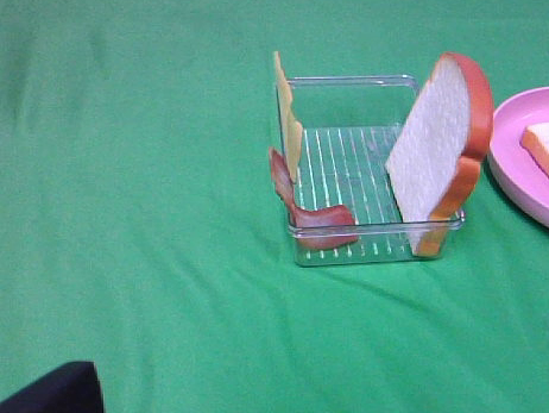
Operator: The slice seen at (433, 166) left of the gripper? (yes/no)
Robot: no
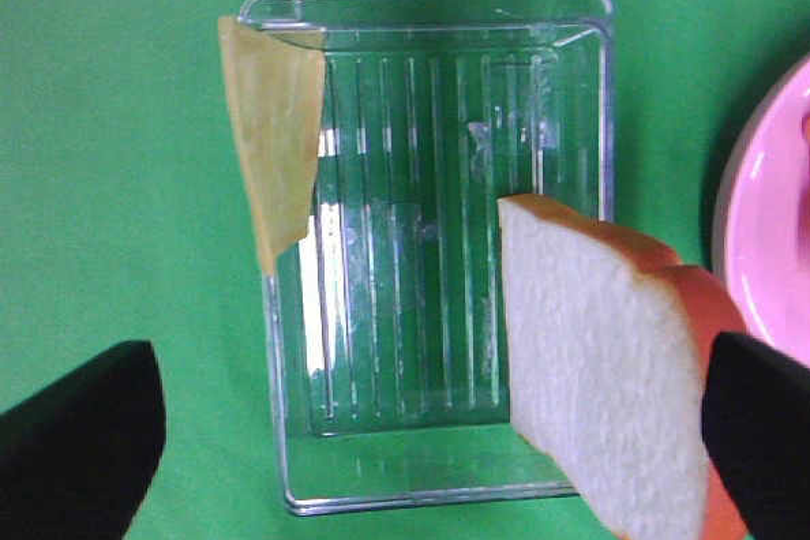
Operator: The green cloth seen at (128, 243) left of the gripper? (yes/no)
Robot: yes
